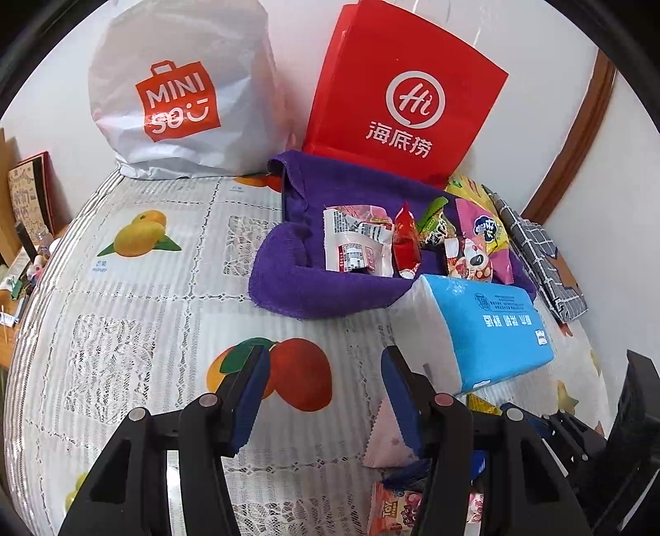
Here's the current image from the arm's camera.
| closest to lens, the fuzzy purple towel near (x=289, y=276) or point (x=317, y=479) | Point (x=317, y=479). |
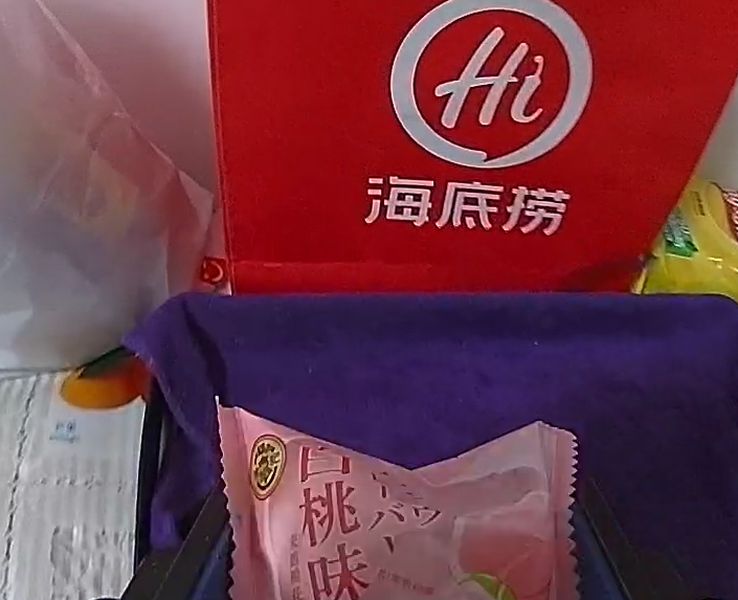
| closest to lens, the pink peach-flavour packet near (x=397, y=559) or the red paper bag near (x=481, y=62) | The pink peach-flavour packet. |
